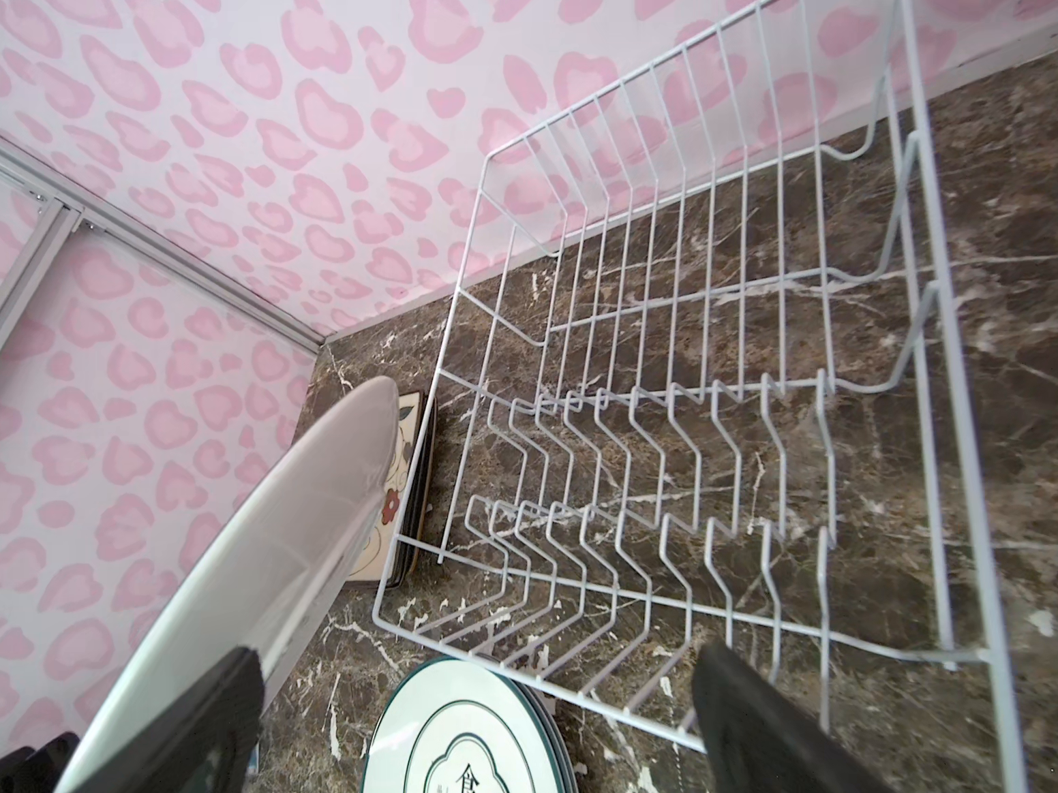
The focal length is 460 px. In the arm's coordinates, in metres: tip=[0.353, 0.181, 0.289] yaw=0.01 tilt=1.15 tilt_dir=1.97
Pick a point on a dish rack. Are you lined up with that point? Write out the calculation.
Dish rack: pixel (720, 336)
Where the gripper would land, going straight down: (760, 689)
Gap right in the picture ≈ 0.040 m (measured in the arm's xy plane; from this camera angle, the point appears left of the landing spot)
Gap up in the picture ≈ 0.236 m
Picture right, in the arm's axes = (cos(yaw), sin(yaw)) = (cos(0.01), sin(0.01)) = (1.000, 0.010)
Picture up, in the arm's axes = (-sin(yaw), cos(yaw)) = (-0.010, 1.000)
Move = gap right × picture right + gap up × picture up = 0.040 × (1.000, 0.010) + 0.236 × (-0.010, 1.000) = (0.038, 0.236) m
Target = tip + move = (0.353, 0.181) + (0.038, 0.236) = (0.391, 0.417) m
Distance to move = √(0.038² + 0.236²) = 0.239 m
Lined up (within 0.02 m)? 0.239 ≥ 0.02, so no
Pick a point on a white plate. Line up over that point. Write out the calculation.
White plate: pixel (461, 753)
Where the gripper would land, going straight down: (760, 689)
Gap right in the picture ≈ -0.226 m
Gap up in the picture ≈ -0.039 m
Picture right, in the arm's axes = (cos(yaw), sin(yaw)) = (cos(0.01), sin(0.01)) = (1.000, 0.010)
Picture up, in the arm's axes = (-sin(yaw), cos(yaw)) = (-0.010, 1.000)
Move = gap right × picture right + gap up × picture up = -0.226 × (1.000, 0.010) + (-0.039) × (-0.010, 1.000) = (-0.226, -0.041) m
Target = tip + move = (0.353, 0.181) + (-0.226, -0.041) = (0.127, 0.140) m
Distance to move = √((-0.226)² + (-0.041)²) = 0.230 m
Already lined up (within 0.02 m)? 0.230 ≥ 0.02, so no
